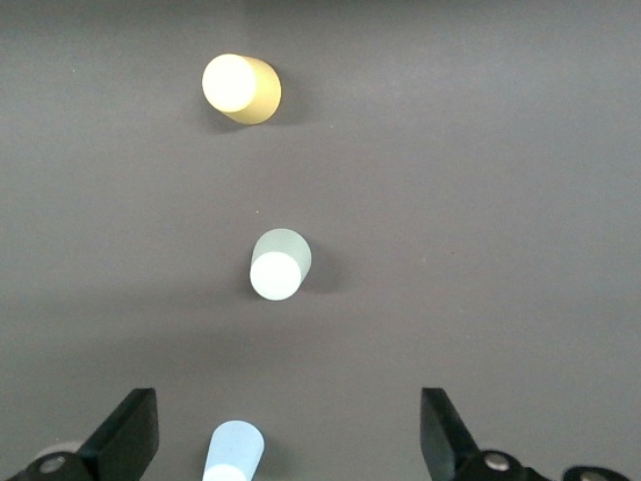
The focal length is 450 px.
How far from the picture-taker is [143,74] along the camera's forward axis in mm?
533

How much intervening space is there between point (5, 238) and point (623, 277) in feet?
2.638

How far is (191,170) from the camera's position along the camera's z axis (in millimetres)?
556

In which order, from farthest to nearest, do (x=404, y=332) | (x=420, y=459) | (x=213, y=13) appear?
(x=420, y=459)
(x=404, y=332)
(x=213, y=13)

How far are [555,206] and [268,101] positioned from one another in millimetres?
373

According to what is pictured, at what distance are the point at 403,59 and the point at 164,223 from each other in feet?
1.164

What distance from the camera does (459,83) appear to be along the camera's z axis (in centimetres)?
53.4

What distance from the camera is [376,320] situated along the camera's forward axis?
596 mm

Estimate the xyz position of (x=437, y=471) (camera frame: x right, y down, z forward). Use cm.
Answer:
(3.3, 6.5, 12.6)

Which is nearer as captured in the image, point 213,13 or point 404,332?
point 213,13

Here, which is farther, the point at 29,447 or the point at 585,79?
the point at 29,447

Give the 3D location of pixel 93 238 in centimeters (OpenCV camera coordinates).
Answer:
(-29.5, -0.2, 57.5)

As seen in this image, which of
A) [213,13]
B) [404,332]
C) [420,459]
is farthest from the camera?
[420,459]

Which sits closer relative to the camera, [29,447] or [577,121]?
[577,121]

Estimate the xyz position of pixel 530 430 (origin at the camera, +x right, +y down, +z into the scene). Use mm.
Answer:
(293, 266, 629)

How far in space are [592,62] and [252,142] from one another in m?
0.410

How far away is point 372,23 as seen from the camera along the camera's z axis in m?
0.521

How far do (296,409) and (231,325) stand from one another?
0.151 metres

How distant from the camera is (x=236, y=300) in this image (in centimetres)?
59.1

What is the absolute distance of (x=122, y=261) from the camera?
58.1 cm

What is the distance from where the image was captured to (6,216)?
1.867 ft

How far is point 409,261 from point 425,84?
0.217 meters

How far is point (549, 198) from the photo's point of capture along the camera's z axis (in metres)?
0.561
